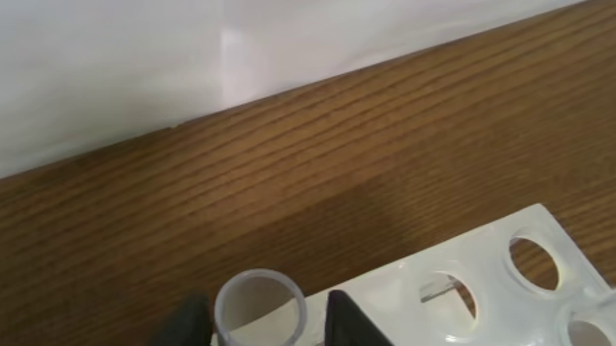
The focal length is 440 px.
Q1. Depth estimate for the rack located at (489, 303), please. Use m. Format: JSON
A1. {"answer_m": 0.128}

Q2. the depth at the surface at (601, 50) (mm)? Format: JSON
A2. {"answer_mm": 339}

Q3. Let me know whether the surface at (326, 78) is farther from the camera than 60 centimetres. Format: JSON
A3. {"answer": false}

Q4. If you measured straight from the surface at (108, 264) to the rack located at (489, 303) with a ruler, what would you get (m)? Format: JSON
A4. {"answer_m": 0.166}

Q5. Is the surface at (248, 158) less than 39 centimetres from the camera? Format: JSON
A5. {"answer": true}

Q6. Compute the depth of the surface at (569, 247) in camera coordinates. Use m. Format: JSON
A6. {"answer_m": 0.140}

